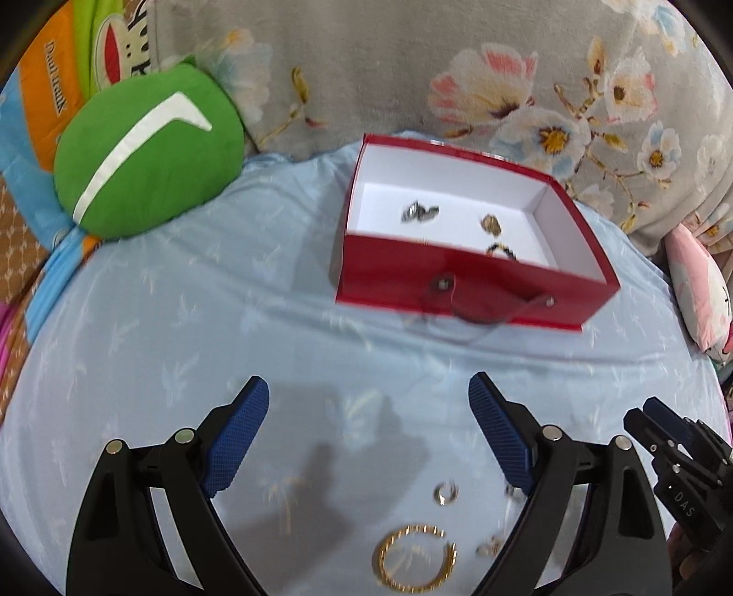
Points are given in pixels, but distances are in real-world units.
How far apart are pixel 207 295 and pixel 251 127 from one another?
0.348 meters

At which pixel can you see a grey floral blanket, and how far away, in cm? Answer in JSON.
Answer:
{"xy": [458, 69], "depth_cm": 32.1}

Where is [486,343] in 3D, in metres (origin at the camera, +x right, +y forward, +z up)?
(0.125, 0.271, -0.047)

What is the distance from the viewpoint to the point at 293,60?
1.051 feet

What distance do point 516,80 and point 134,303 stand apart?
638mm

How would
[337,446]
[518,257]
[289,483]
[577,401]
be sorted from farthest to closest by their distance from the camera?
[518,257] → [577,401] → [337,446] → [289,483]

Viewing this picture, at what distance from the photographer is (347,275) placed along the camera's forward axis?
261mm

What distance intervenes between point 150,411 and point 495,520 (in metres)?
0.302

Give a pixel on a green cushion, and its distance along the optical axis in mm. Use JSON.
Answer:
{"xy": [147, 156], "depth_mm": 282}

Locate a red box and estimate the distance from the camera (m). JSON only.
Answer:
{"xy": [463, 280], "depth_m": 0.248}

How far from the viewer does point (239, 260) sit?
1.025 ft

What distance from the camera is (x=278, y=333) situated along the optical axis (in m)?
0.251

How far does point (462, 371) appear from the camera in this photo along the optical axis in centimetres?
24.3

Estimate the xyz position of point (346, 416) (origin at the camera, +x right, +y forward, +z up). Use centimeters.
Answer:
(-1.6, 21.0, -9.4)

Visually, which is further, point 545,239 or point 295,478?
point 545,239

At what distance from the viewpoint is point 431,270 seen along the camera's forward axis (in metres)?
0.243

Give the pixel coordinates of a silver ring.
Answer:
(445,493)

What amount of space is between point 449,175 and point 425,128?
114mm

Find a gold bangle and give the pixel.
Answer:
(415, 562)

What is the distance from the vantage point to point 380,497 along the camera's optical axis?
16.8 cm

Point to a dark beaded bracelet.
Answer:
[502,251]

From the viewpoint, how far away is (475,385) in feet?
0.347
